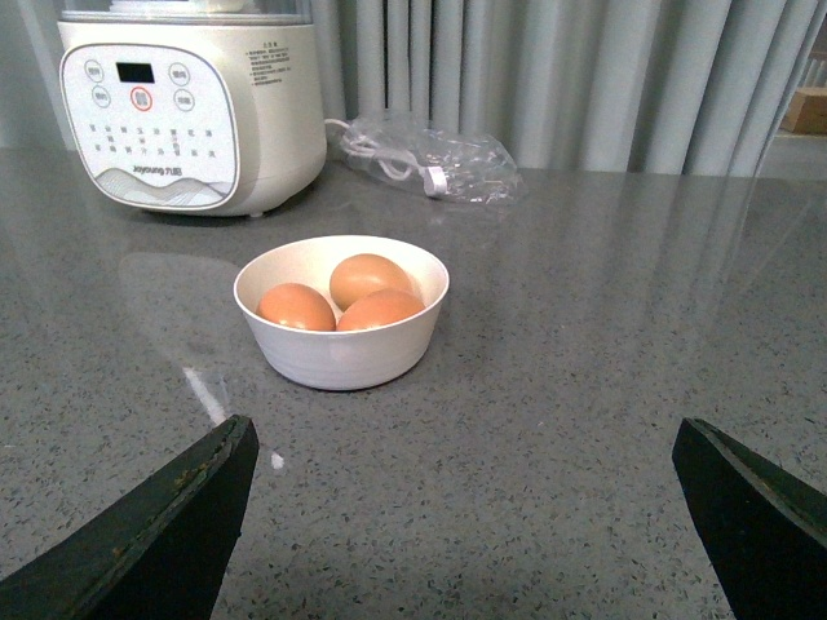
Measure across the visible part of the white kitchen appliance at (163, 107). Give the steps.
Actual span ≈ 22.1 cm
Edges: (66, 107), (321, 107)
Apparent span = 321 - 66 = 255 px
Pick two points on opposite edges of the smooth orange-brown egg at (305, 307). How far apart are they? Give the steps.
Actual span ≈ 3.9 cm
Edges: (262, 298), (333, 313)
Apparent span = √((333 - 262)² + (313 - 298)²) = 73 px
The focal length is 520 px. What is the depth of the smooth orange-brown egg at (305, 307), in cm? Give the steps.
Distance from the camera = focal length × actual span / apparent span = 520 × 3.9 / 73 = 27.8 cm
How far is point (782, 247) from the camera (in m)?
0.461
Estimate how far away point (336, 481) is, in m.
0.224
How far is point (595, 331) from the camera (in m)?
0.333
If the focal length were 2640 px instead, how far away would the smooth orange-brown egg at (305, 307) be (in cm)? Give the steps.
Distance from the camera = focal length × actual span / apparent span = 2640 × 3.9 / 73 = 141.0 cm
